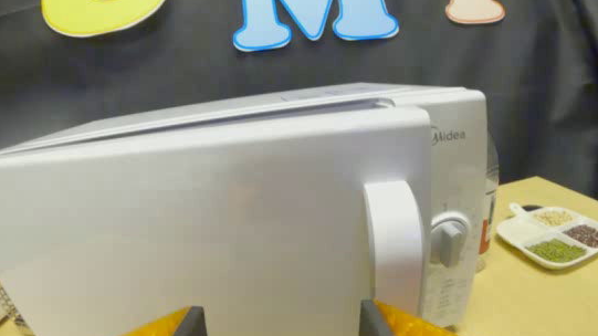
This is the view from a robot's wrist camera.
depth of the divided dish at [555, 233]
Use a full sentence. Along the camera's viewing axis, the divided dish at [555, 233] is 18.0 inches out.
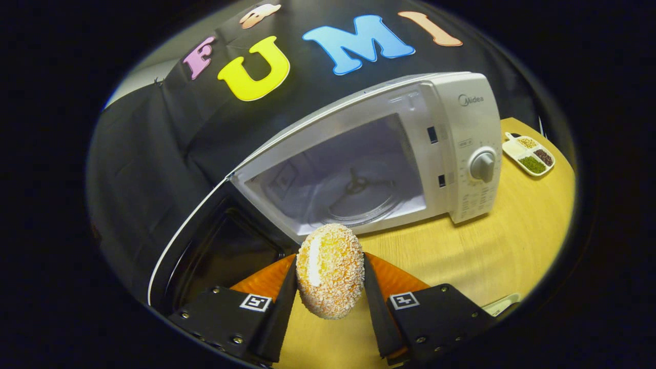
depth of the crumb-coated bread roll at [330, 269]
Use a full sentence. Along the camera's viewing axis, the crumb-coated bread roll at [330, 269] is 4.2 inches out.
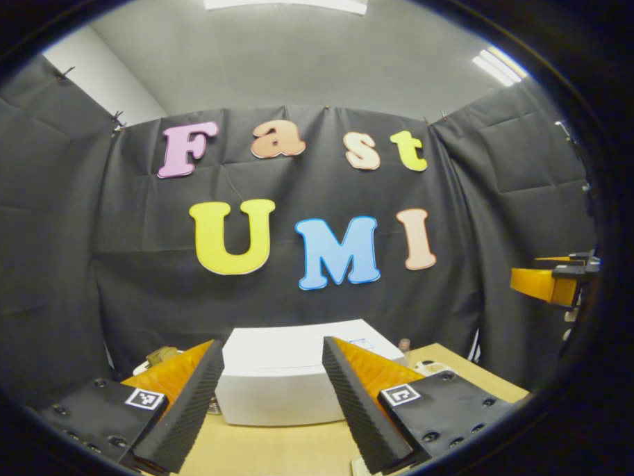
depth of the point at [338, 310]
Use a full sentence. Along the camera's viewing axis, the point at [338, 310] is 35.1 inches out.
